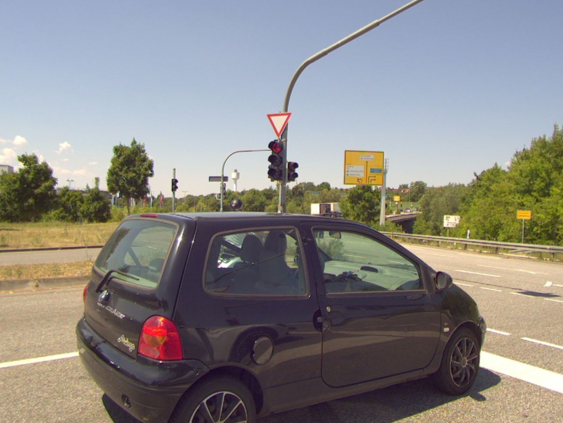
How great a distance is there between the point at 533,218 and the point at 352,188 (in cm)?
2721

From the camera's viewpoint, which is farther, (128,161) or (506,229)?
(128,161)

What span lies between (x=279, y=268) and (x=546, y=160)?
143 ft

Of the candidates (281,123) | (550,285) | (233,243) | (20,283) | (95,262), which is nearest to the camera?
(95,262)

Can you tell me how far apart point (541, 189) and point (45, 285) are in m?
42.2

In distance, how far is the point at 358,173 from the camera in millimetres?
50295

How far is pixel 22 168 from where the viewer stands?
3837 cm

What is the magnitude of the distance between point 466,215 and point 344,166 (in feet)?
59.0

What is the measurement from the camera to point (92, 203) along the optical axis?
5069 cm

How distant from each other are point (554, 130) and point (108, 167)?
40099 mm

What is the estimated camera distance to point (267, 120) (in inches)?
563

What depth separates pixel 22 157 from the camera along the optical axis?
130 feet

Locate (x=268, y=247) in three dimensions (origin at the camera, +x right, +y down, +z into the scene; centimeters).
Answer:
(-11, 29, 389)

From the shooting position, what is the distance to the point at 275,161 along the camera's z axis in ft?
46.0

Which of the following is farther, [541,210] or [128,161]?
[128,161]

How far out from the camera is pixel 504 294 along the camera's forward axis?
367 inches

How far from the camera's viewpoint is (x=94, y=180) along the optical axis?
170ft

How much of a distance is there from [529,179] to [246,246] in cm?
4477

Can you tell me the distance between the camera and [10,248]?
13936 millimetres

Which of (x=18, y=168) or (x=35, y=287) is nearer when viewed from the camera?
(x=35, y=287)

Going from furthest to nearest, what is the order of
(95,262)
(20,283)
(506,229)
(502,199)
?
(502,199)
(506,229)
(20,283)
(95,262)

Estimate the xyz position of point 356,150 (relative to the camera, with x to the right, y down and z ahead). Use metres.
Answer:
(7.89, -6.24, 50.23)

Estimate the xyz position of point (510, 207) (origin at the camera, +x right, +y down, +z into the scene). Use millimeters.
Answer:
(19631, -298, 41718)
